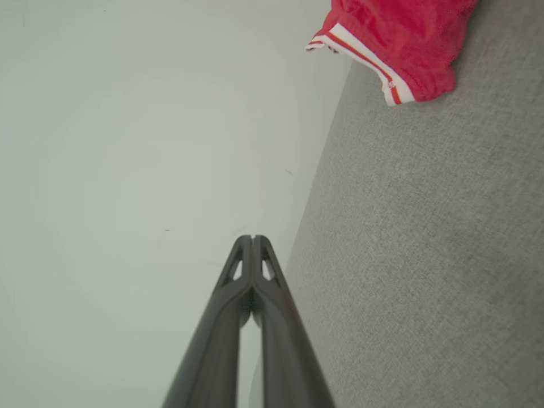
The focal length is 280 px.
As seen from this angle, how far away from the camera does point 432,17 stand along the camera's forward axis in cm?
12.2

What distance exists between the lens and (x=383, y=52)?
0.473 feet

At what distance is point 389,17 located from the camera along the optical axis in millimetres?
134

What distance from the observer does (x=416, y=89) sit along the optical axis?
0.460ft

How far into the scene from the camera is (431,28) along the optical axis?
0.407 feet

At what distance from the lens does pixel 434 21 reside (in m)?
0.122

